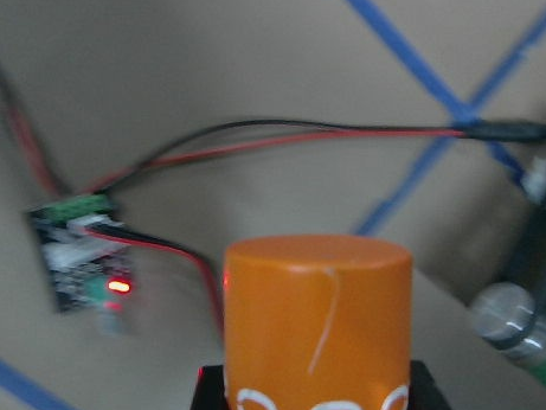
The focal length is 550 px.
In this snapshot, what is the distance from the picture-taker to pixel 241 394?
125mm

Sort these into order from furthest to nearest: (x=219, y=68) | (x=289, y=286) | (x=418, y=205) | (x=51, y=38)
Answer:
(x=418, y=205), (x=219, y=68), (x=51, y=38), (x=289, y=286)

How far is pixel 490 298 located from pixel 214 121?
0.153 meters

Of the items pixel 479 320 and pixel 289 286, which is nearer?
pixel 289 286

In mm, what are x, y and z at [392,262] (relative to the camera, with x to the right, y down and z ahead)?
(26, 13, 120)

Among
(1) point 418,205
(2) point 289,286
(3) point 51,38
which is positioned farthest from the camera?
(1) point 418,205

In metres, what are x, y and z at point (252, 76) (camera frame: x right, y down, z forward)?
(-0.010, -0.064, 0.272)

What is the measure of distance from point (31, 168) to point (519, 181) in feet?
0.841

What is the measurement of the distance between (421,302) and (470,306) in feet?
0.096

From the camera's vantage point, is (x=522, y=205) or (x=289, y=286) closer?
(x=289, y=286)

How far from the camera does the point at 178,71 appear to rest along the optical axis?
262mm

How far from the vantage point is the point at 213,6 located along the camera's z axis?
26.3 centimetres

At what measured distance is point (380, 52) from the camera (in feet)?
0.947

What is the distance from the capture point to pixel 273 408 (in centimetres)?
11.9

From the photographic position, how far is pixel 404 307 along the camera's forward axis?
0.410 ft

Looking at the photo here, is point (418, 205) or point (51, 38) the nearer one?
point (51, 38)

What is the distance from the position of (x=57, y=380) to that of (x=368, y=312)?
0.196 metres

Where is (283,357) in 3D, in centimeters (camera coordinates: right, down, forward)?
(0.2, 3.2, 11.7)

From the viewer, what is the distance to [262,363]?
119mm

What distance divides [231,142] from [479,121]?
14.0 cm

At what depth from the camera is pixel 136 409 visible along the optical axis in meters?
0.270

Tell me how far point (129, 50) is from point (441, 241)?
0.189 m

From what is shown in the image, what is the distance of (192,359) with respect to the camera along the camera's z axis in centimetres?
27.6
